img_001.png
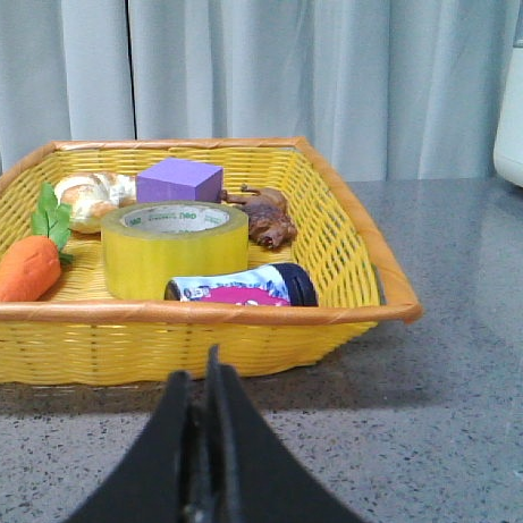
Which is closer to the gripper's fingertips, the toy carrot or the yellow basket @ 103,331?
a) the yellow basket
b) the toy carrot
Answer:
a) the yellow basket
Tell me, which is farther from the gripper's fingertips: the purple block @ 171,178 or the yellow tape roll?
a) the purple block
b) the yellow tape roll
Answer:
a) the purple block
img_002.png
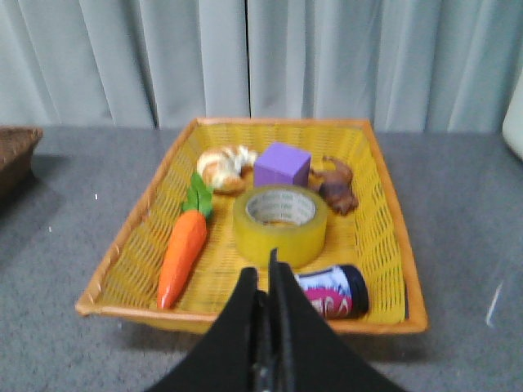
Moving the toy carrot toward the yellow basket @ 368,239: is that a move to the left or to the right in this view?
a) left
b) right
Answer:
b) right
